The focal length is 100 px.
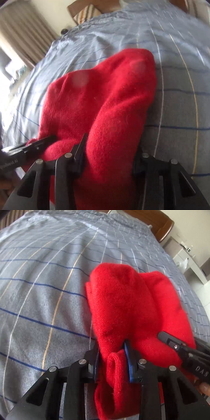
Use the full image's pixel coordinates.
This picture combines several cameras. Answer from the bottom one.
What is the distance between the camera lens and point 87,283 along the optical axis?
0.137 m

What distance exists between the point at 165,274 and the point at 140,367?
35.9 cm

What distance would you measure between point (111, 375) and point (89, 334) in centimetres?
5.0

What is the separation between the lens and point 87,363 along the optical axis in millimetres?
76

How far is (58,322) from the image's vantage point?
0.103 m

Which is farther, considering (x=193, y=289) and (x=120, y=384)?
(x=193, y=289)

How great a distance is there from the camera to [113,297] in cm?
10.9

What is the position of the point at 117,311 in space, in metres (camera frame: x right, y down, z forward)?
(0.013, -0.004, 0.107)

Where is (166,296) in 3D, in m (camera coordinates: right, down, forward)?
(0.119, -0.037, 0.165)

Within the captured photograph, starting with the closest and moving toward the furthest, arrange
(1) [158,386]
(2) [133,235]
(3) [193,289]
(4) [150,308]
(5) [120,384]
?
(1) [158,386], (5) [120,384], (4) [150,308], (2) [133,235], (3) [193,289]

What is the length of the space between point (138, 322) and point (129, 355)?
2.09 inches

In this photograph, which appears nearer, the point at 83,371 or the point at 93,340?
the point at 83,371

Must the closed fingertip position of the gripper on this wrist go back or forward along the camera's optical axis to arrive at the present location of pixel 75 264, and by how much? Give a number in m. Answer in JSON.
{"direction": "forward", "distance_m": 0.025}

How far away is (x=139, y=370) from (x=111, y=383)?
0.031m

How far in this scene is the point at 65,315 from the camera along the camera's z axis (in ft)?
0.360

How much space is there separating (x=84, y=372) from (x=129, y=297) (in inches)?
3.86

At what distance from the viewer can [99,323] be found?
99 millimetres

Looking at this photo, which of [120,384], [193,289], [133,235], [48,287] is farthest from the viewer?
[193,289]

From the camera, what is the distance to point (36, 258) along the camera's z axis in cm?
13.0

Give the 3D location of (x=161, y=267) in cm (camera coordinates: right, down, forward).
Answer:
(22.3, -19.3, 32.1)

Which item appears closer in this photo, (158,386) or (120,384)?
(158,386)

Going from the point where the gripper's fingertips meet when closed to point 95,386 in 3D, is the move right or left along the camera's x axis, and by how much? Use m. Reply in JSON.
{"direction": "left", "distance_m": 0.019}

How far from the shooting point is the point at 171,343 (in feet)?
0.387

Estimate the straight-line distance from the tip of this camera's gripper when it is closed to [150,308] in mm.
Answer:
78

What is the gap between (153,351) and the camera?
10.4cm

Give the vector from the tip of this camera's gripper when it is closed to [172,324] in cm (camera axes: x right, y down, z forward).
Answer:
(10.5, -2.3, 1.0)

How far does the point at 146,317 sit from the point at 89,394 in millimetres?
119
